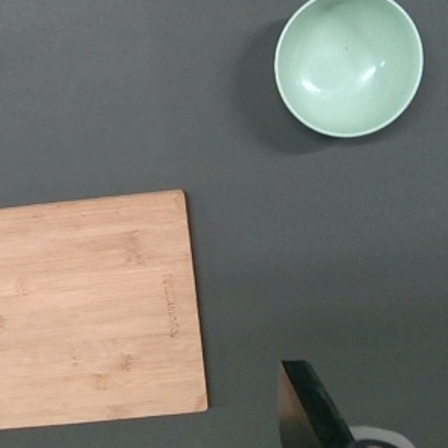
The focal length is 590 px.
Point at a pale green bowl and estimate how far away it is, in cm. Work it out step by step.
Position in the image: (349, 48)
Endpoints: (295, 115), (401, 10)
Apparent size = sqrt((401 - 295)^2 + (115 - 10)^2) = 149 px
Real size ≈ 13.3 cm
Depth = focal length * real size / apparent size = 590 * 13.3 / 149 = 52.7 cm
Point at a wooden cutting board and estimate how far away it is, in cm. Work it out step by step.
Position in the image: (52, 314)
Endpoints: (28, 206), (50, 424)
Apparent size = sqrt((50 - 28)^2 + (424 - 206)^2) = 219 px
Real size ≈ 24.1 cm
Depth = focal length * real size / apparent size = 590 * 24.1 / 219 = 64.9 cm
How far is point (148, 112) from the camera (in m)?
0.60
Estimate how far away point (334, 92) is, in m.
0.58
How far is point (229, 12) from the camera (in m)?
0.59
